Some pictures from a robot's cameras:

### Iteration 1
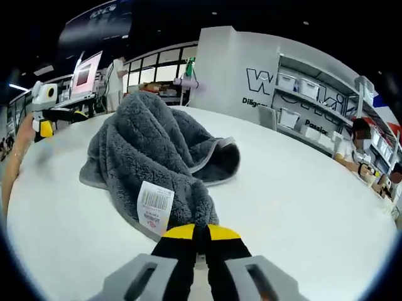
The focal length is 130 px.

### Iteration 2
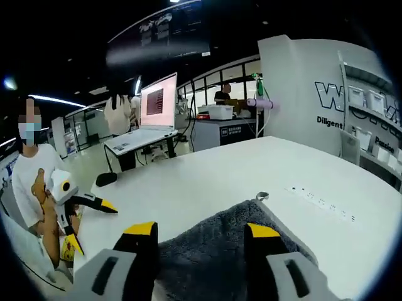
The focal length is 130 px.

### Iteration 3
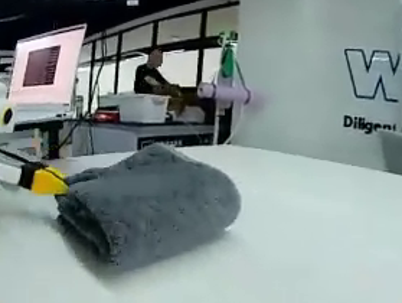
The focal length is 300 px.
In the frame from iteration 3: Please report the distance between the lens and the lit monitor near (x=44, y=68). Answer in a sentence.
From the lens, the lit monitor near (x=44, y=68) is about 78.8cm away.

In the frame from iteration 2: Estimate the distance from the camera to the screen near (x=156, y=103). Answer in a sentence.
Looking through the camera, the screen near (x=156, y=103) is about 54.9cm away.

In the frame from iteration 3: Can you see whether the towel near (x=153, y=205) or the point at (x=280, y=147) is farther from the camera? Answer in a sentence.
Of the towel near (x=153, y=205) and the point at (x=280, y=147), the one farther from the camera is the point at (x=280, y=147).

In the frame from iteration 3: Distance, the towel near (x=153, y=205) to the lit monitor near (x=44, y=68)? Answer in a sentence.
As the crow flies, the towel near (x=153, y=205) to the lit monitor near (x=44, y=68) is 71.4cm.

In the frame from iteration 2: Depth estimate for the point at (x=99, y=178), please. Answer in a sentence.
From the lens, the point at (x=99, y=178) is about 41.9cm away.

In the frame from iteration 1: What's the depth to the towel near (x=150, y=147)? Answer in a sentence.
The estimated depth of the towel near (x=150, y=147) from the camera is 14.0cm.

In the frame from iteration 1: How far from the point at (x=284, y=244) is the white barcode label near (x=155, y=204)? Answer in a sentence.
The white barcode label near (x=155, y=204) and the point at (x=284, y=244) are 15.6cm apart.

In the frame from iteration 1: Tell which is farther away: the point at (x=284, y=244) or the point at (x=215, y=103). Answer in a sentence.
Of the point at (x=284, y=244) and the point at (x=215, y=103), the one sitting further away is the point at (x=215, y=103).

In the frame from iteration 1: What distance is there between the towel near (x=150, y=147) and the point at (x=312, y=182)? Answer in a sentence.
From the towel near (x=150, y=147) to the point at (x=312, y=182) it is 37.3cm.

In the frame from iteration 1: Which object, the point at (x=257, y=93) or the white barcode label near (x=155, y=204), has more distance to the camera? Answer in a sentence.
When the point at (x=257, y=93) and the white barcode label near (x=155, y=204) are compared by camera distance, the farther is the point at (x=257, y=93).

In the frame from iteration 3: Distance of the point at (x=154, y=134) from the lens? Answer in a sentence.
The point at (x=154, y=134) is at a depth of 251.5cm.

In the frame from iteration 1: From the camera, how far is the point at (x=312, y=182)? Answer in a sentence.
Relative to the camera, the point at (x=312, y=182) sits at a depth of 25.4cm.

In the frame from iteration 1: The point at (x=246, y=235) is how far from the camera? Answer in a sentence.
The camera sees the point at (x=246, y=235) at a depth of 12.9cm.

